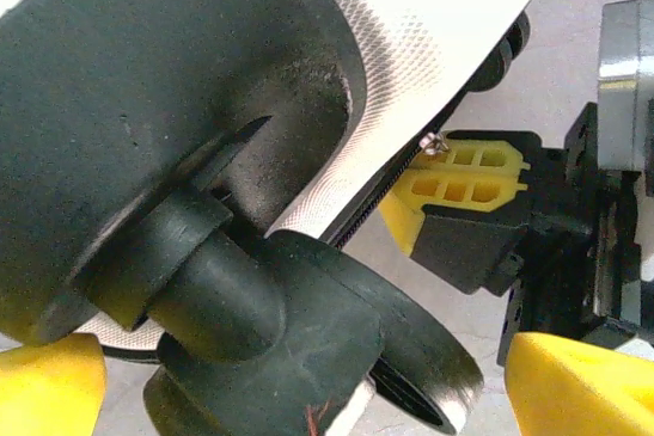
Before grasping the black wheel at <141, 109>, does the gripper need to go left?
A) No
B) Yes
B) Yes
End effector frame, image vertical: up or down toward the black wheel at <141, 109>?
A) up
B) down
A) up
